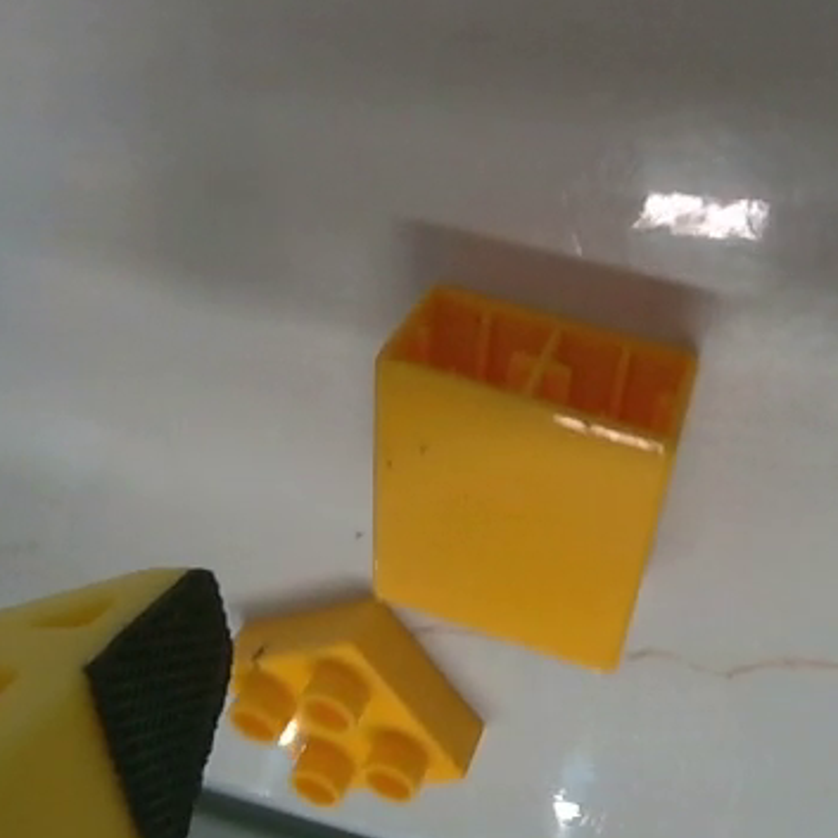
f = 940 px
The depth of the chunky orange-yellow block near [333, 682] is 5in.
